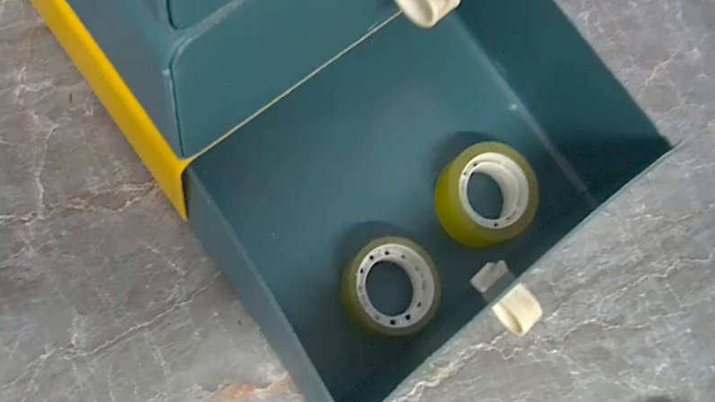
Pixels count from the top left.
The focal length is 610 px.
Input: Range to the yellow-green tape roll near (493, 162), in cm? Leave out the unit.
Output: 30.1
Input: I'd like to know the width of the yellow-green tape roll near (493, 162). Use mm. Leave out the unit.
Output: 52
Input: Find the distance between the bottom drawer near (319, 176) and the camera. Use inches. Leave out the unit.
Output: 11.9
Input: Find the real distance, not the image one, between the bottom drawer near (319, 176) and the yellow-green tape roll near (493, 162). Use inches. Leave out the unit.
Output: 3.4
